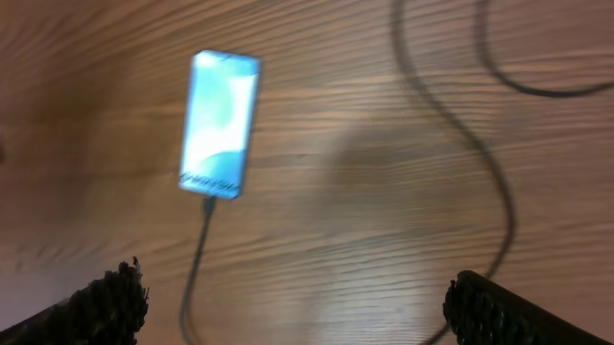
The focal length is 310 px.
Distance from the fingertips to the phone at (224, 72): 11.5 inches.
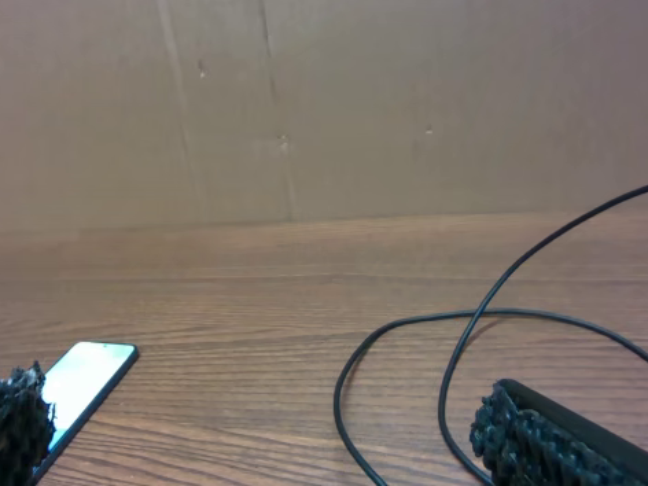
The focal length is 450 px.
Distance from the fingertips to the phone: 14.1 inches.
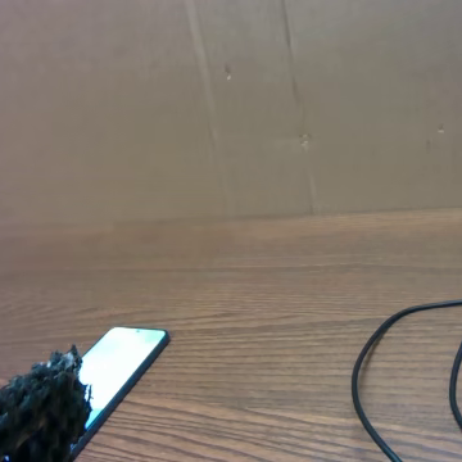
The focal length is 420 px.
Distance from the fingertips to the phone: 14.0 inches.
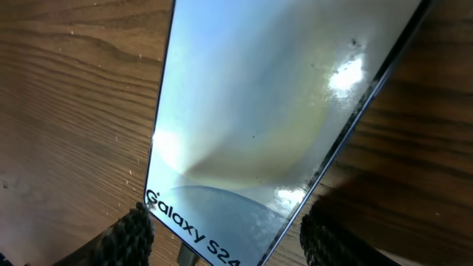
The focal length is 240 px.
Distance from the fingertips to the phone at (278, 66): 2.4 inches.
